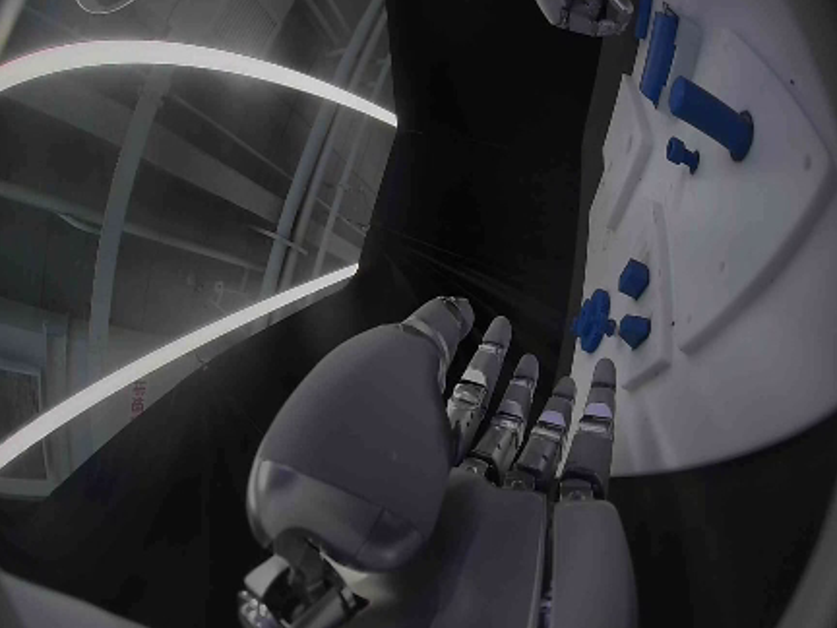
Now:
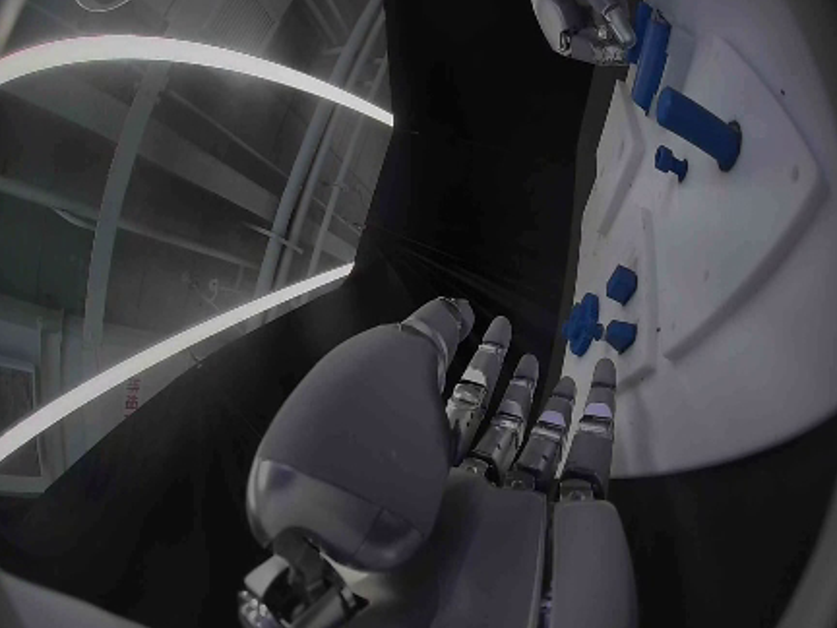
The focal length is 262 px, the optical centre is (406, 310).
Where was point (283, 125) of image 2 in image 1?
[287, 127]
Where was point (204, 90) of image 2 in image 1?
[207, 93]
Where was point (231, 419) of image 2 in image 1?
[237, 421]
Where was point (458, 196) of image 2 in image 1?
[462, 195]
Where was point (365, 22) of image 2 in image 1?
[367, 23]
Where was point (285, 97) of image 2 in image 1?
[288, 99]
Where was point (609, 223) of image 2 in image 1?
[618, 218]
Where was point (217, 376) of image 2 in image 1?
[223, 379]
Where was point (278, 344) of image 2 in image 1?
[283, 345]
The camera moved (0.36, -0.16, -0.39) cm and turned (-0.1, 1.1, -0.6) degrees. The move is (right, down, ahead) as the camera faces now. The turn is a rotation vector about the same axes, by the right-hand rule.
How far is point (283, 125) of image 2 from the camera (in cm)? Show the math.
Same point in image 1: (287, 127)
Lens distortion: too large to triangulate
Estimated depth ≈ 220.4 cm
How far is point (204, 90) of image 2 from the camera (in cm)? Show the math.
Same point in image 1: (207, 93)
Lens distortion: too large to triangulate
Estimated depth ≈ 150.2 cm
